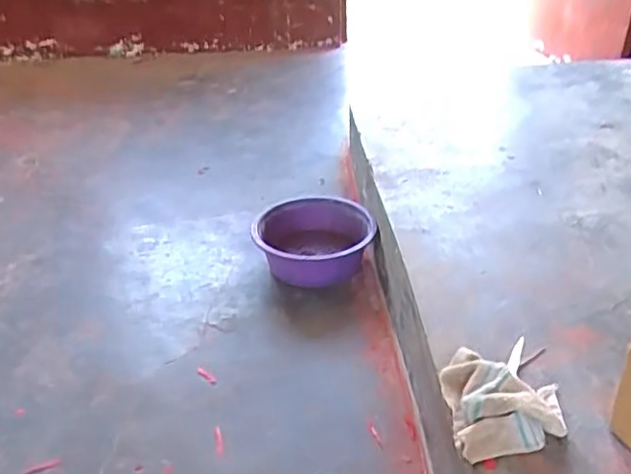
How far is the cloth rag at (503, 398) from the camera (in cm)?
83.2
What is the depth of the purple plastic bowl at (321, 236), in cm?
142.5
